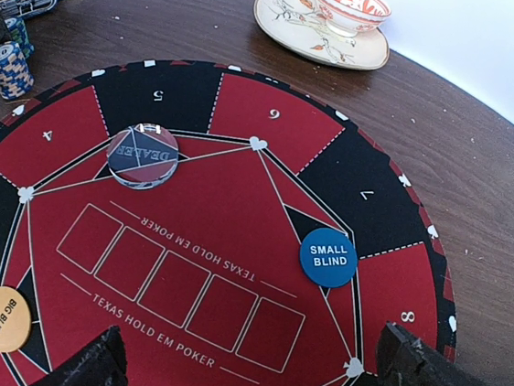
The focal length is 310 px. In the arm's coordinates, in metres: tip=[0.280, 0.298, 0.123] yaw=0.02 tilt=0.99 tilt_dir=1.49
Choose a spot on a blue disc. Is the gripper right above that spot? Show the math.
Blue disc: at (329, 261)
Spot straight below the gripper: (228, 354)
Error right in the image ≈ 0.075 m
Error up in the image ≈ 0.068 m
Image right, in the arm's axes = (cos(yaw), sin(yaw)) = (cos(0.02), sin(0.02)) = (1.000, 0.020)
Image up, in the arm's axes = (-sin(yaw), cos(yaw)) = (-0.020, 1.000)
Move = error right × image right + error up × image up = 0.075 × (1.000, 0.020) + 0.068 × (-0.020, 1.000) = (0.074, 0.070) m
Target = tip + move = (0.280, 0.298) + (0.074, 0.070) = (0.354, 0.368) m
Length of the move = √(0.074² + 0.070²) = 0.102 m
Lined up (within 0.02 m)? 0.102 ≥ 0.02, so no
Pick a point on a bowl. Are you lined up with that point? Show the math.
Bowl: at (351, 9)
Spot straight below the gripper: (228, 354)
Error right in the image ≈ 0.135 m
Error up in the image ≈ 0.357 m
Image right, in the arm's axes = (cos(yaw), sin(yaw)) = (cos(0.02), sin(0.02)) = (1.000, 0.020)
Image up, in the arm's axes = (-sin(yaw), cos(yaw)) = (-0.020, 1.000)
Move = error right × image right + error up × image up = 0.135 × (1.000, 0.020) + 0.357 × (-0.020, 1.000) = (0.128, 0.360) m
Target = tip + move = (0.280, 0.298) + (0.128, 0.360) = (0.408, 0.658) m
Length of the move = √(0.128² + 0.360²) = 0.382 m
Lined up (within 0.02 m)? 0.382 ≥ 0.02, so no
